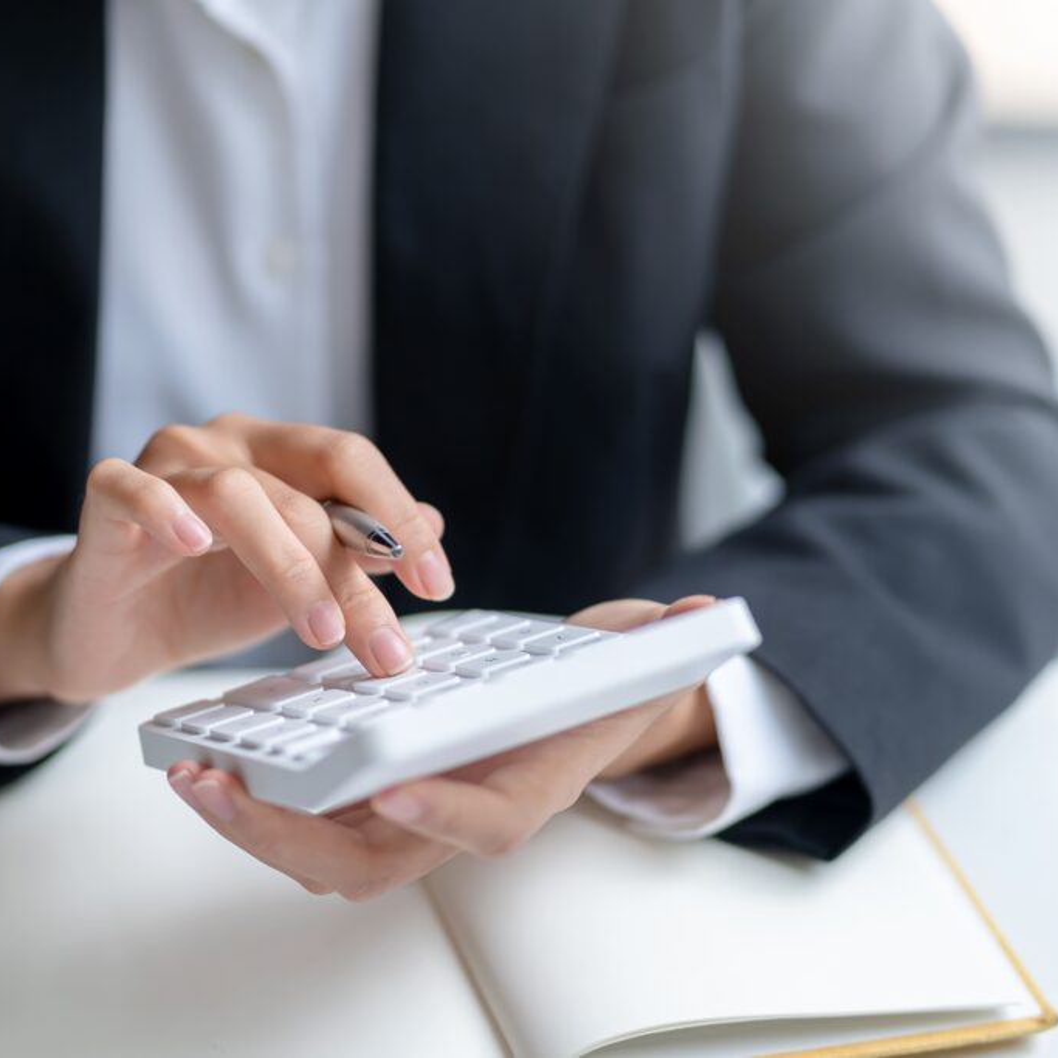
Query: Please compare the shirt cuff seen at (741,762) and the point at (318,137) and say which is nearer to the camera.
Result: the shirt cuff seen at (741,762)
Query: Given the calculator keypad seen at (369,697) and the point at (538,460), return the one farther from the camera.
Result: the point at (538,460)
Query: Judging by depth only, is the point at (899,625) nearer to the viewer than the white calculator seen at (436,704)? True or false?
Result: false
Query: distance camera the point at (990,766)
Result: 28.4 inches
